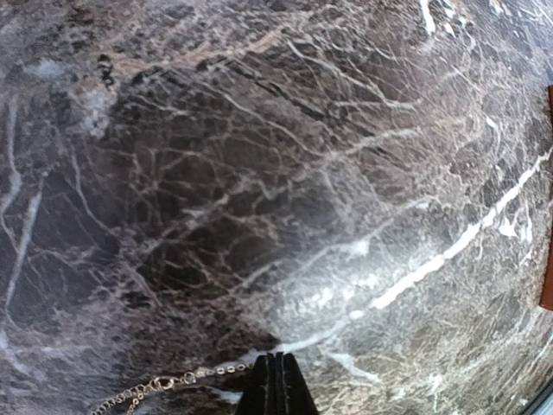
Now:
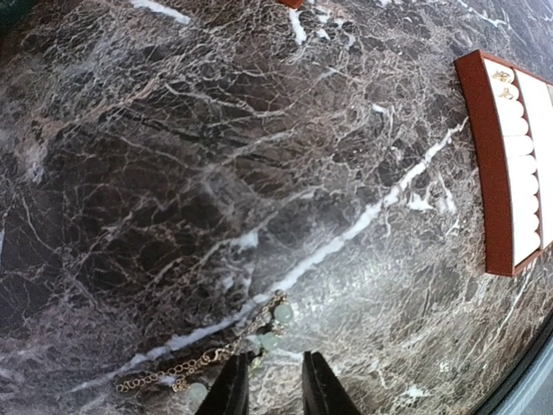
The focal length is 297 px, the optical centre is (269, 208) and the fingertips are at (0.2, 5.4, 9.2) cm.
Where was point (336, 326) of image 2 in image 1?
[416, 348]
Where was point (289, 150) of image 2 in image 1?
[413, 151]
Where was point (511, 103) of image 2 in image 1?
out of view
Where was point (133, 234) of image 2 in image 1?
[225, 224]
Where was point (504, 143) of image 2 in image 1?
out of view
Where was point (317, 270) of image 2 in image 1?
[415, 288]
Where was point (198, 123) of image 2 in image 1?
[324, 97]
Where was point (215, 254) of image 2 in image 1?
[321, 260]
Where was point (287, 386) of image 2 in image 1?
[354, 407]
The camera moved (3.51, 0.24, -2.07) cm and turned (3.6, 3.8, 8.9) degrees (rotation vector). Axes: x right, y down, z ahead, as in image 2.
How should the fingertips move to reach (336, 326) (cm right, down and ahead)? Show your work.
Same point in image 1: (416, 348)
Lens distortion: too large to triangulate
Depth ≈ 13.3 cm
Right of the camera ≈ 3.2 cm
Down from the camera ≈ 5.7 cm
From the fingertips = (right, down, depth) - fingertips = (3.2, 5.7, 13.3) - (0.2, 5.4, 9.2) = (3.0, 0.3, 4.1) cm
Would the fingertips close on that exact spot? no
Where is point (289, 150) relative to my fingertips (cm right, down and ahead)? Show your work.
Same point in image 1: (413, 151)
Lens distortion: too large to triangulate
Depth ≈ 12.6 cm
Right of the camera = (x - centre x) · depth / focal length = (289 - 269) · 12.6 / 297 = 0.8 cm
Down from the camera = (y - centre y) · depth / focal length = (150 - 208) · 12.6 / 297 = -2.5 cm
From the fingertips = (right, down, depth) - fingertips = (0.8, -2.5, 12.6) - (0.2, 5.4, 9.2) = (0.6, -7.9, 3.4) cm
Would the fingertips close on that exact spot? no
